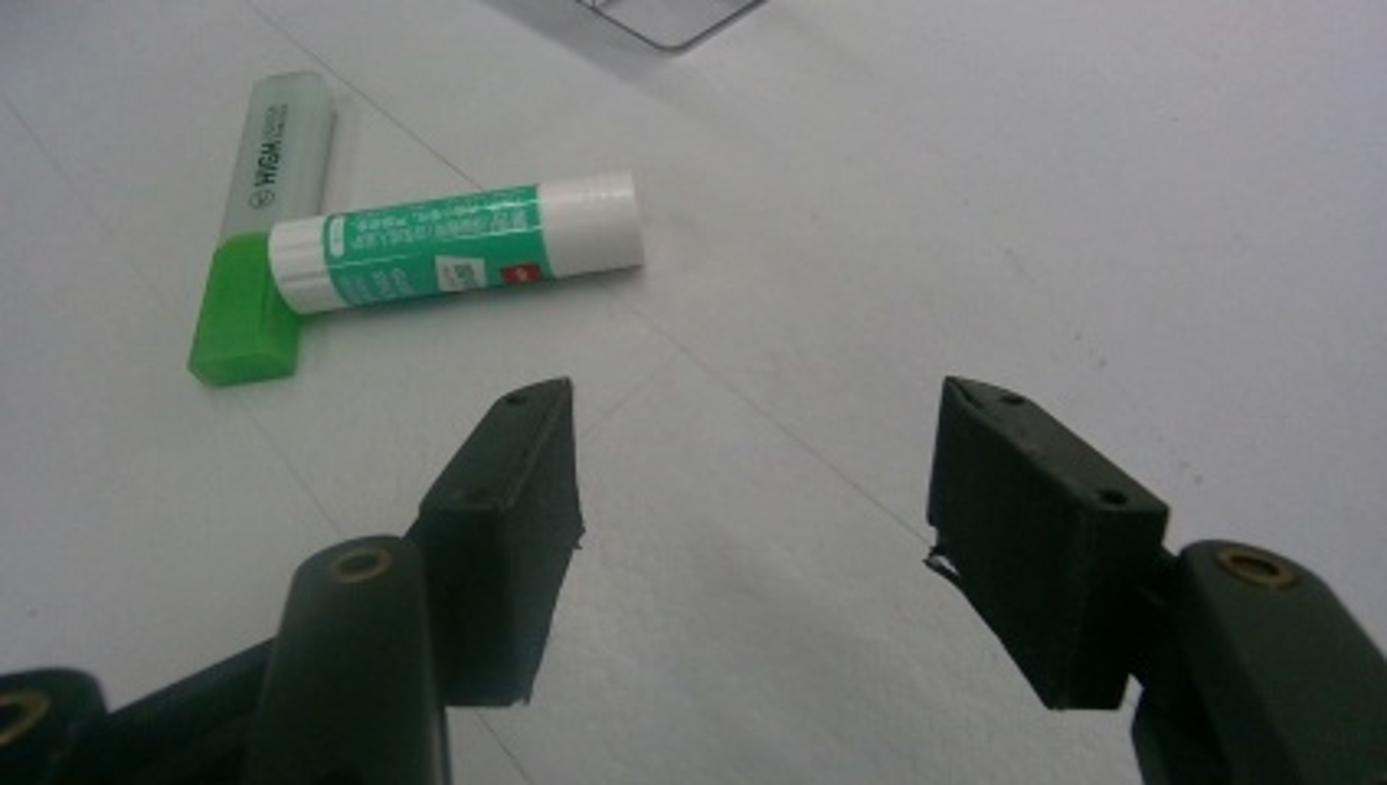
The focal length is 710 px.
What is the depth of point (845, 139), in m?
0.230
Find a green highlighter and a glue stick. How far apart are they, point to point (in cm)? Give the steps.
Green highlighter: pixel (246, 322), depth: about 18.2 cm
Glue stick: pixel (551, 230), depth: about 18.4 cm
Difference across the image: about 8.2 cm
Depth difference = 18.4 - 18.2 = 0.2 cm
Distance = sqrt(difference across the image^2 + depth difference^2) = sqrt(8.2^2 + 0.2^2) = 8.2 cm
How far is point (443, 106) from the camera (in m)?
0.248
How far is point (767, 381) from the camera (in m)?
0.184
